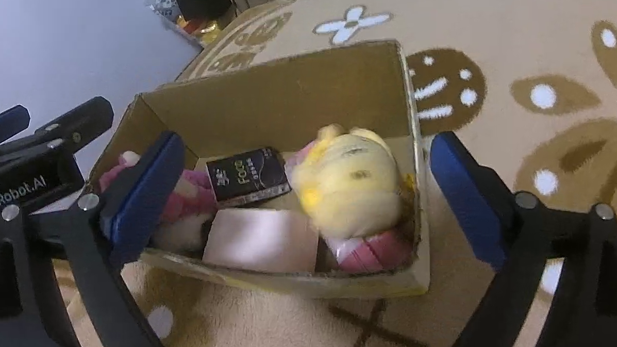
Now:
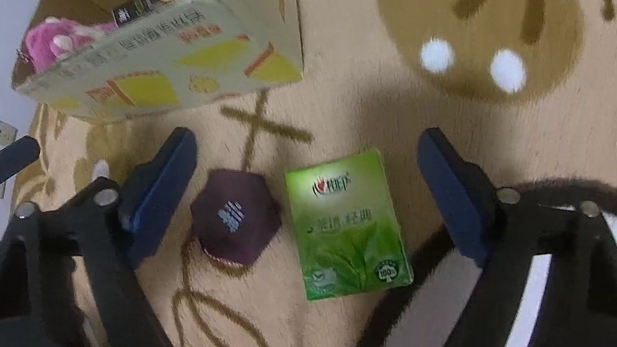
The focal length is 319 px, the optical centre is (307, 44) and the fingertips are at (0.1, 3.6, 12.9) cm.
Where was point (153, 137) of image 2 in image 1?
[238, 309]
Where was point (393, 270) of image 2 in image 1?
out of view
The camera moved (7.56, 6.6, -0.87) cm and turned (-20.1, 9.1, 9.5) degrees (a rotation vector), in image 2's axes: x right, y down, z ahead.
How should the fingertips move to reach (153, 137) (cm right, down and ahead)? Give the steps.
Match in image 1: (238, 309)
Lens distortion: too large to triangulate
Depth ≈ 24.2 cm
Right of the camera ≈ -13.2 cm
Down from the camera ≈ 7.9 cm
Offset = (right, down, depth) - fingertips = (-13.2, 7.9, 24.2) - (0.1, 3.6, 12.9) = (-13.3, 4.3, 11.3) cm
Between the fingers? no
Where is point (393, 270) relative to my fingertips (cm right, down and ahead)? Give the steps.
Match in image 1: out of view, so can't triangulate
Depth ≈ 11.9 cm
Right of the camera ≈ 4.1 cm
Down from the camera ≈ 10.7 cm
Offset = (right, down, depth) - fingertips = (4.1, 10.7, 11.9) - (0.1, 3.6, 12.9) = (4.0, 7.1, -1.0) cm
Between the fingers? no
